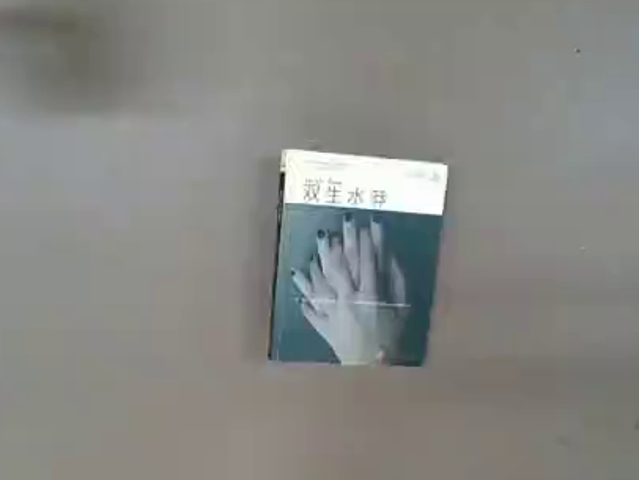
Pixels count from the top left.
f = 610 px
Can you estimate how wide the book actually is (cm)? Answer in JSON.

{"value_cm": 16.3}

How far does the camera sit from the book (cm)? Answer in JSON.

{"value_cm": 60.7}

